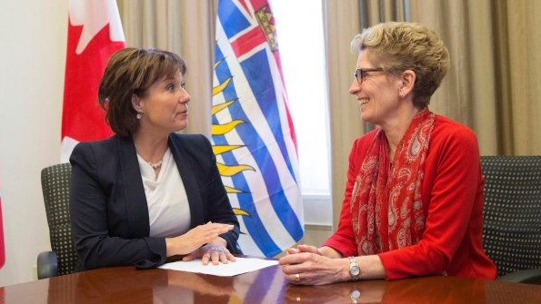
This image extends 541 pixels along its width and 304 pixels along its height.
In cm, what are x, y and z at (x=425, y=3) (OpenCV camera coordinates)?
(70, -68, 266)

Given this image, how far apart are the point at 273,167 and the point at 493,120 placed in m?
1.07

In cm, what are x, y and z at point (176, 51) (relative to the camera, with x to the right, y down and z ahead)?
(-60, -65, 378)

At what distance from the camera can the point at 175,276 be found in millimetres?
1638

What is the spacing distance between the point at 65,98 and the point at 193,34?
0.85m

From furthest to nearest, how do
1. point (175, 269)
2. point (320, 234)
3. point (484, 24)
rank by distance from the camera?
point (320, 234)
point (484, 24)
point (175, 269)

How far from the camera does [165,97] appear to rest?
227 centimetres

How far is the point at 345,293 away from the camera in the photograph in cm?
136

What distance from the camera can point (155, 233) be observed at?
83.9 inches

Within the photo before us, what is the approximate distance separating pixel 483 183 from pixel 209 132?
6.94 feet

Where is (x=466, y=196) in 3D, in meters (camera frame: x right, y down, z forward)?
(0.54, 0.12, 1.61)

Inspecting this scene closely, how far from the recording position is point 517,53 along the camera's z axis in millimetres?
2494

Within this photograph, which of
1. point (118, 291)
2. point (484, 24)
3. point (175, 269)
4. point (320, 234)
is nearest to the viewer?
point (118, 291)

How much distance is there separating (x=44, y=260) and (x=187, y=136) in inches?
28.1

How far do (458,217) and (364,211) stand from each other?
32 centimetres

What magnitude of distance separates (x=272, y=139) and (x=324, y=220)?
2.20 ft

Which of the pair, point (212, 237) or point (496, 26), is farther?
point (496, 26)

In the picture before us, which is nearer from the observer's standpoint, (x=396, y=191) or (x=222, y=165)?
(x=396, y=191)

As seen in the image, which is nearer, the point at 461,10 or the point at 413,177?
the point at 413,177

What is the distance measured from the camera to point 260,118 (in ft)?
9.79

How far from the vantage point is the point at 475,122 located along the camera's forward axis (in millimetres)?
2600

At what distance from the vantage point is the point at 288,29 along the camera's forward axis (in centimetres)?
349

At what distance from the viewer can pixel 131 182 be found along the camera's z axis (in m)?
2.09
